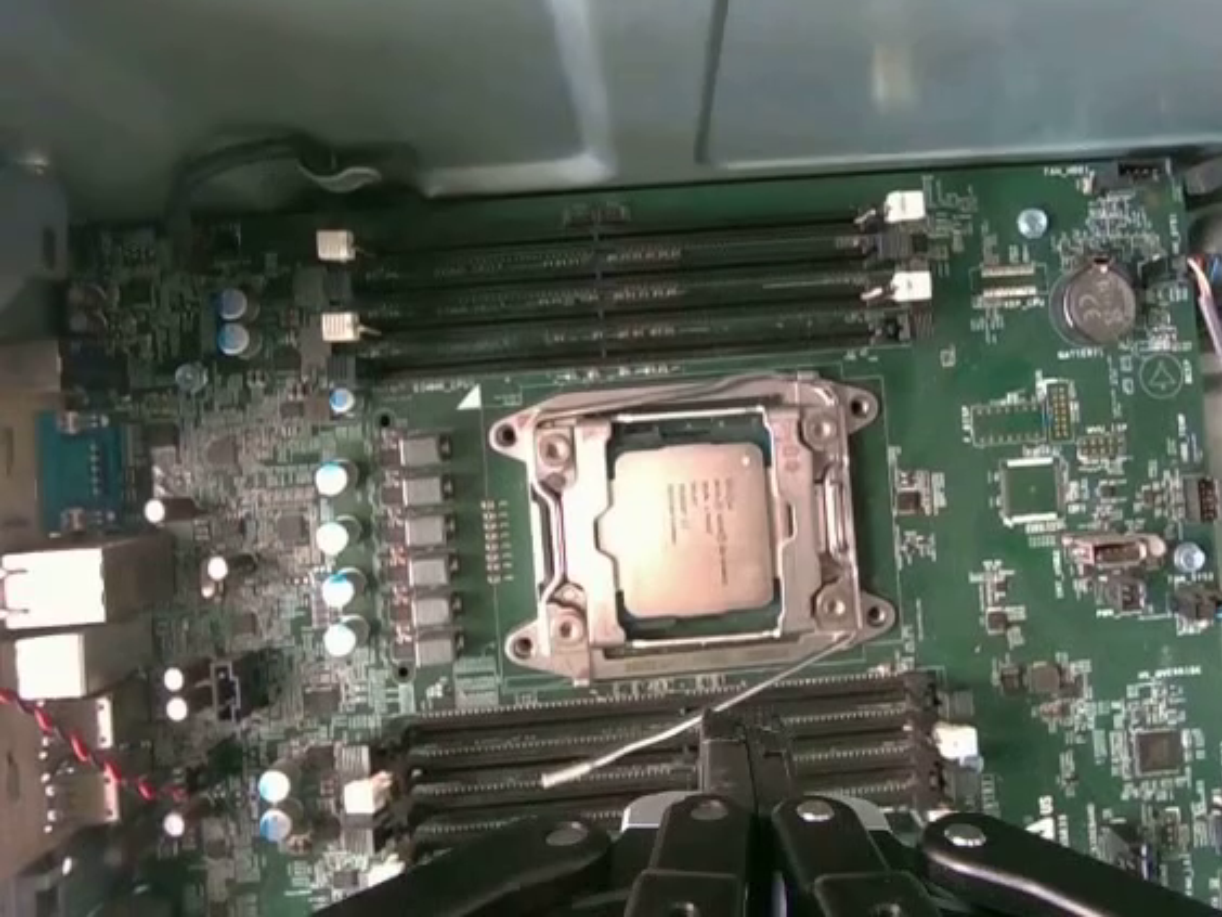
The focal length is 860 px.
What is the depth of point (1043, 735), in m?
0.231
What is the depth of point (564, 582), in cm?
22.2
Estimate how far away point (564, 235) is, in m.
0.225
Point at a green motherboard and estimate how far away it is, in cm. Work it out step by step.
Location: (315, 380)
Endpoints: (178, 580), (1213, 535)
Size in pixels = sqrt((1213 - 178)^2 + (580 - 535)^2) = 1036 px
Real size ≈ 27.9 cm
Depth = focal length * real size / size in pixels = 860 * 27.9 / 1036 = 23.2 cm
